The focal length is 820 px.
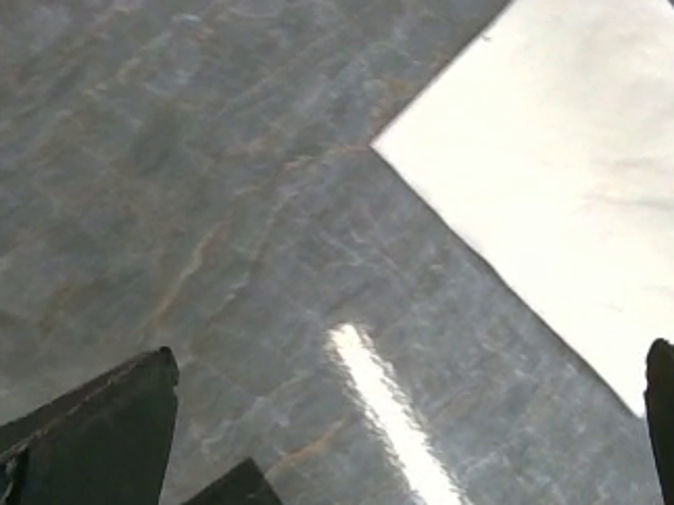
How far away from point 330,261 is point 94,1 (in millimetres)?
156

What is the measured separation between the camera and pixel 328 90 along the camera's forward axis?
399 mm

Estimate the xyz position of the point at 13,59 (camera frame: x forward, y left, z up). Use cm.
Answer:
(35.9, 13.5, 8.1)

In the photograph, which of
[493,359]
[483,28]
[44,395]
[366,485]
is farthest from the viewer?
[483,28]

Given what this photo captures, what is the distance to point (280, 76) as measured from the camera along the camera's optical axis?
0.393 metres

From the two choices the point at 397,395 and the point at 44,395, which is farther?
the point at 397,395

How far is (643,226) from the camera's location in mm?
438

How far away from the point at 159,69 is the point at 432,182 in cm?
13.8

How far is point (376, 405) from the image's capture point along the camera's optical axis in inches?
14.96

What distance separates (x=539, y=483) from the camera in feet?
1.305

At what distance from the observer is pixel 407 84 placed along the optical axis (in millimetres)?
412

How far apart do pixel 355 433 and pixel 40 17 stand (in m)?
0.228

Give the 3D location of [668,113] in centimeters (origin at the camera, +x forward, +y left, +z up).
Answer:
(45.6, -19.1, 8.0)

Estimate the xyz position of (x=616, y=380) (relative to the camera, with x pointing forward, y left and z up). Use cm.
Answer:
(41.8, -14.7, -6.8)

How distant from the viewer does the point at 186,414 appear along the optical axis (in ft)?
1.166

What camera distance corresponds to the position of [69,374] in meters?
0.345

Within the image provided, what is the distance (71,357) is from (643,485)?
0.289 m

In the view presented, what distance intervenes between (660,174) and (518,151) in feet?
0.299

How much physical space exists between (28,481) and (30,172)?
279 mm

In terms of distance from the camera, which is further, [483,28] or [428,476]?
[483,28]

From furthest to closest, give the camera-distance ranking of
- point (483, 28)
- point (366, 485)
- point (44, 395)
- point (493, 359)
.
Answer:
point (483, 28), point (493, 359), point (366, 485), point (44, 395)

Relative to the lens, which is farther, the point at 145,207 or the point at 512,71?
the point at 512,71

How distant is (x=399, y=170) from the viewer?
402 mm
